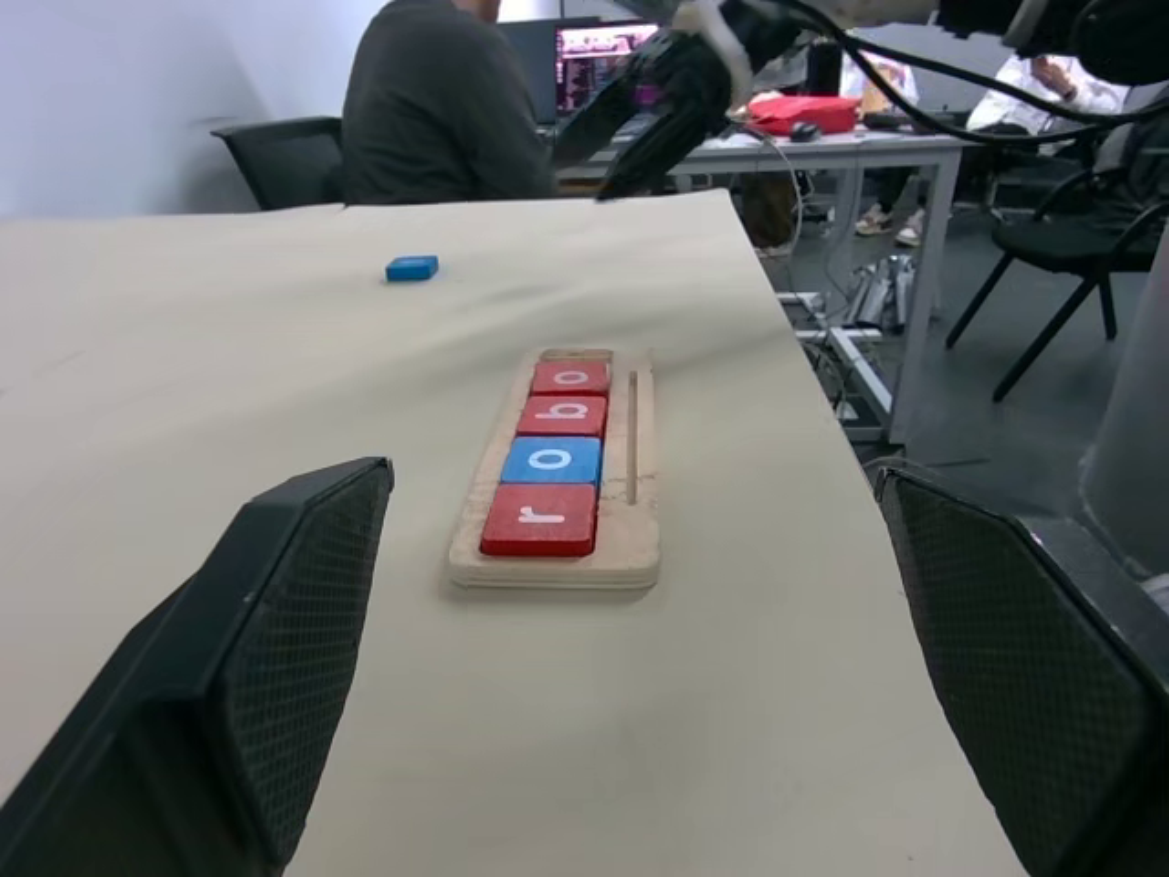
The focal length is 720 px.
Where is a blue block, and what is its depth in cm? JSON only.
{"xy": [537, 461], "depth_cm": 22.7}
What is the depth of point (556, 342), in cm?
35.2
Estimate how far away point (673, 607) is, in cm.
18.1
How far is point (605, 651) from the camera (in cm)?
16.9
